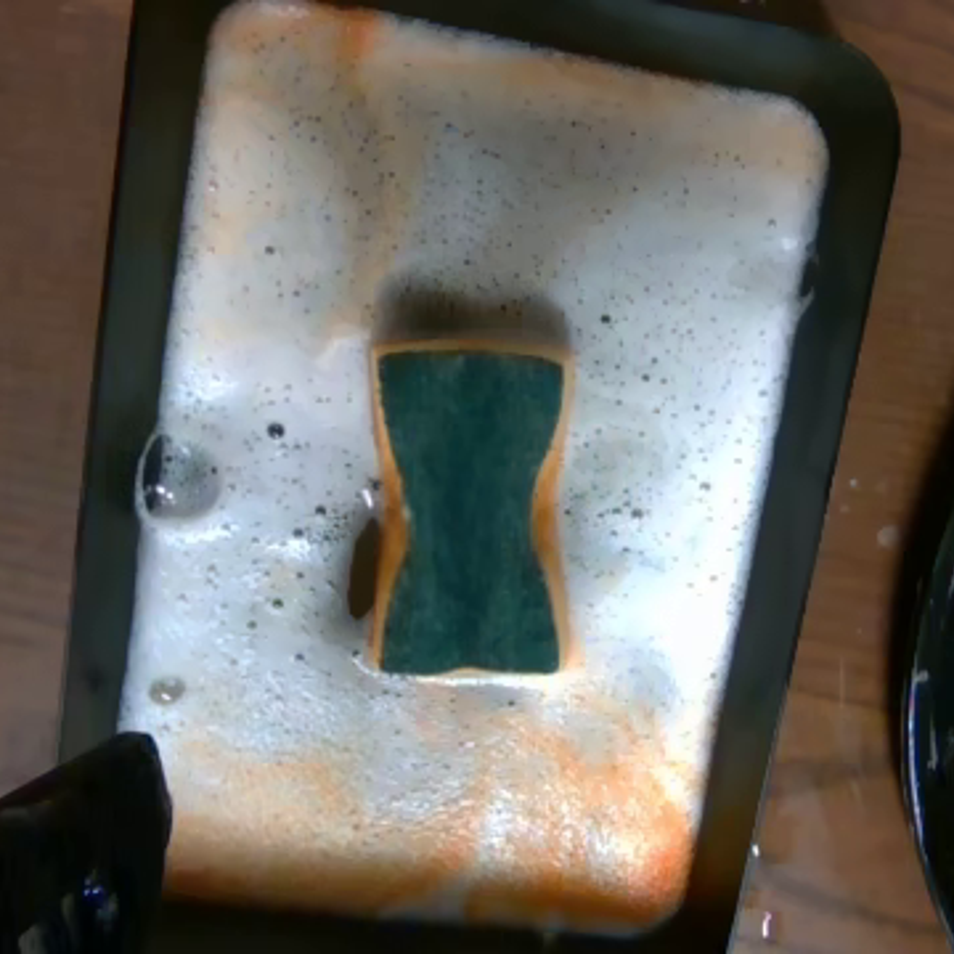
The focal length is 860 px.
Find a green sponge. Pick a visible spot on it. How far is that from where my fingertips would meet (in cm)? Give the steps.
Where the fingertips would meet: pixel (542, 783), depth ~ 9.5 cm
Green sponge: pixel (467, 512), depth ~ 22.7 cm
Forward = object depth - fingertip depth = 22.7 - 9.5 = 13.2 cm
Right of the fingertips ~ -2.1 cm
Down from the fingertips ~ -2.5 cm
Straight-line distance = sqrt(forward**2 + right**2 + down**2) = sqrt(13.2**2 + (-2.1)**2 + (-2.5)**2) = 13.6 cm
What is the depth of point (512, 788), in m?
0.262
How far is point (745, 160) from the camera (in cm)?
24.6
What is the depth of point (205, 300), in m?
0.236
